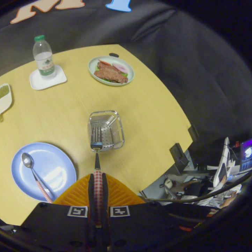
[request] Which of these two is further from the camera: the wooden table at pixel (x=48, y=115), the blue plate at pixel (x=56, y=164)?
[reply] the wooden table
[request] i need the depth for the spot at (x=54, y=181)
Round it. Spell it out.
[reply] twenty-five centimetres
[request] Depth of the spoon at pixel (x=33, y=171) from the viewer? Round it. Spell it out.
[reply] twenty-three centimetres
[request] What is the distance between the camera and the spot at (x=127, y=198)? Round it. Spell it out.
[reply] eight centimetres
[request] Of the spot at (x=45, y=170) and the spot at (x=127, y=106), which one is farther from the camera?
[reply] the spot at (x=127, y=106)
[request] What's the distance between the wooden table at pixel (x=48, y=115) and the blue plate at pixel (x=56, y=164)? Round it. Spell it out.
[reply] eighteen centimetres
